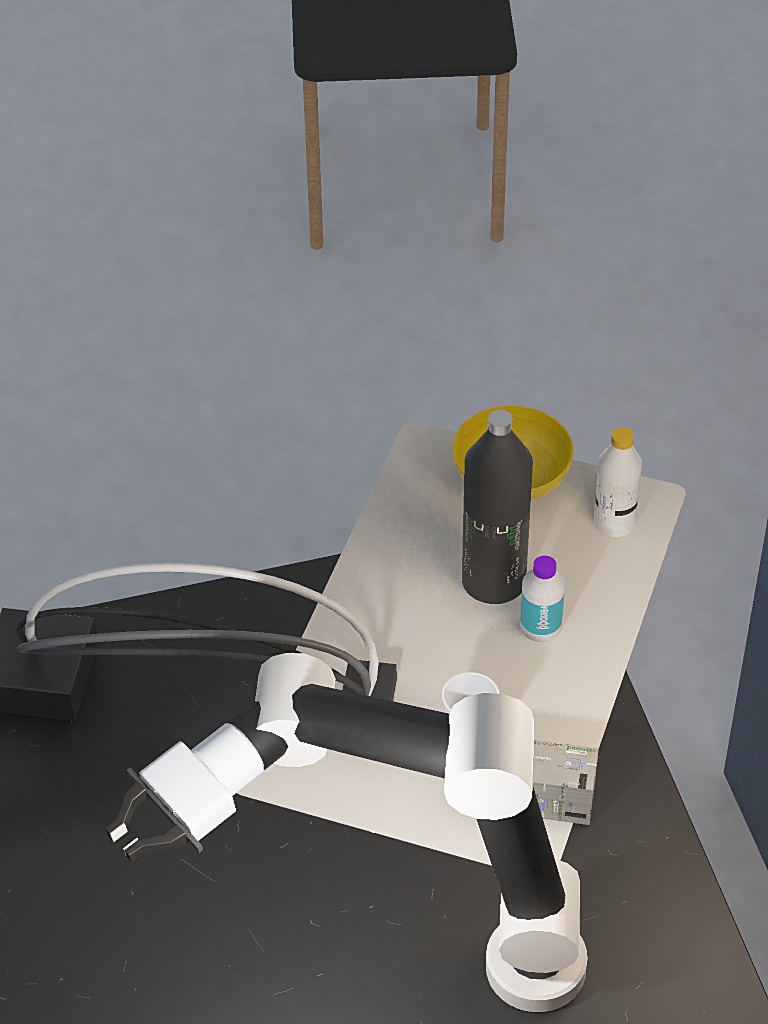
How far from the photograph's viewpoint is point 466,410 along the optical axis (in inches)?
170.39

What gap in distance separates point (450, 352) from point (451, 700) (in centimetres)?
173.6

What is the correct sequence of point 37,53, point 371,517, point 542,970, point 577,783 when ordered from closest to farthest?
point 542,970 → point 577,783 → point 371,517 → point 37,53

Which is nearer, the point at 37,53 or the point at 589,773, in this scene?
the point at 589,773

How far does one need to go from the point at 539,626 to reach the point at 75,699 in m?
0.613

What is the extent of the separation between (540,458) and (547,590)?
0.335 metres

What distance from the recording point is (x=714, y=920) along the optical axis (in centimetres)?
265.3

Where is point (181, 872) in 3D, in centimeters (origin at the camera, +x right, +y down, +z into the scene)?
(-24.8, 44.1, 270.7)

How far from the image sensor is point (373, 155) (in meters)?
4.867

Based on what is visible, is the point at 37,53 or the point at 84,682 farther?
the point at 37,53

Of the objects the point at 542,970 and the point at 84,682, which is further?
the point at 84,682

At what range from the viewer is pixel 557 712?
2.865 meters

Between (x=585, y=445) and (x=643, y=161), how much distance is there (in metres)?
0.883

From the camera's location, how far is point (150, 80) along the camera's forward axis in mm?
5059

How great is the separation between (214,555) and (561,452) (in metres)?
1.113

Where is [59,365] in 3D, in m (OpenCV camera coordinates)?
(-0.649, -0.293, 4.426)

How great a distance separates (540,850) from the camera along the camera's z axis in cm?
239.3

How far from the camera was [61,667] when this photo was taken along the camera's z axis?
9.347 ft

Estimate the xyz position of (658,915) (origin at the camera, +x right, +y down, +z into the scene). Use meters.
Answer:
(0.330, 0.485, 2.659)

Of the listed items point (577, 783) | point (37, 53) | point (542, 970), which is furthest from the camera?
point (37, 53)

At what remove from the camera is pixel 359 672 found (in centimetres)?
280.0

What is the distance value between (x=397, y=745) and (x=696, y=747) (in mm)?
1507

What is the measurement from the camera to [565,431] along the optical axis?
312.2 cm
